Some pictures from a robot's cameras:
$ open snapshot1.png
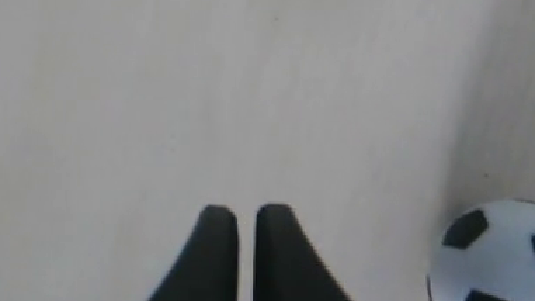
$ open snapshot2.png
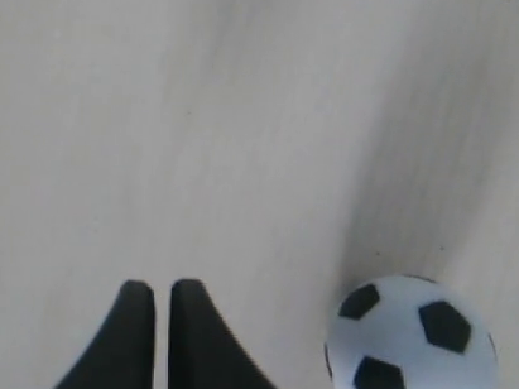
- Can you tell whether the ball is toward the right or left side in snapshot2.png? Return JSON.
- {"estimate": "right"}
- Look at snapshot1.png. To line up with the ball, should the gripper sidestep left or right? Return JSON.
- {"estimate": "right"}
